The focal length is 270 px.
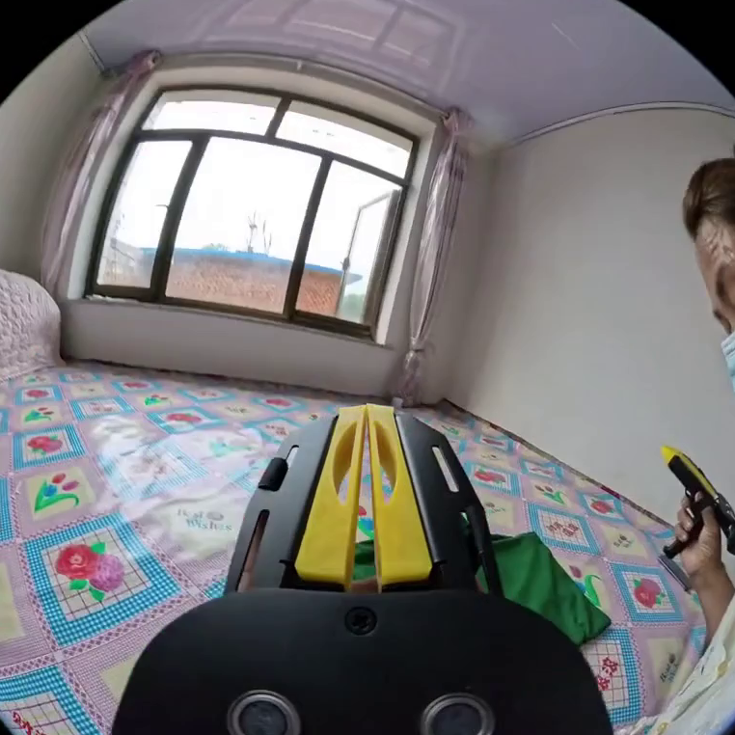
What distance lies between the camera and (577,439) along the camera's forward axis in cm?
132.8

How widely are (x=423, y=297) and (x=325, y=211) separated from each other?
1.092 metres

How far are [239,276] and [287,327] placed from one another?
62.0cm

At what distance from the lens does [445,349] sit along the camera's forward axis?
234.9 centimetres

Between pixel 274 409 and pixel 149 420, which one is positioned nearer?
pixel 149 420

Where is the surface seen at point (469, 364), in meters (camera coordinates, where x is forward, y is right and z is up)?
(2.283, 0.882, 0.048)

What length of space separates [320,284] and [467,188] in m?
1.562

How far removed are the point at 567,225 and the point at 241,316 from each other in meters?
2.359

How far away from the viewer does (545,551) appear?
1.969 feet

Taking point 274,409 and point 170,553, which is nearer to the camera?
point 170,553

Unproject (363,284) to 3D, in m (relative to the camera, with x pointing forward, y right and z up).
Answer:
(2.378, -0.039, 0.740)

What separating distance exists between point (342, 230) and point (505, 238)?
1357mm

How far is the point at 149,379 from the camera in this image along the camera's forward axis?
1.391 m

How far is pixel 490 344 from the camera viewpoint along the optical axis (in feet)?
6.867

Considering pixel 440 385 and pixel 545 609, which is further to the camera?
pixel 440 385

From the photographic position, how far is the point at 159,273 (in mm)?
1692

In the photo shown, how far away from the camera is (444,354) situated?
2.356m

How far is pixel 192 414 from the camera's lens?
3.582 ft

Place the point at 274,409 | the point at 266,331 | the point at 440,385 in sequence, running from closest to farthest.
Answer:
the point at 274,409
the point at 266,331
the point at 440,385

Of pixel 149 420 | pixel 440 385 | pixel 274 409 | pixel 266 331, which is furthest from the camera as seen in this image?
pixel 440 385

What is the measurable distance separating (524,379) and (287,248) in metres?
2.041

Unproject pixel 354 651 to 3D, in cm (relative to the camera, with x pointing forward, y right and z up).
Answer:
(3.3, -0.3, -5.3)

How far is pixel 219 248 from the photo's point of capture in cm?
185.4
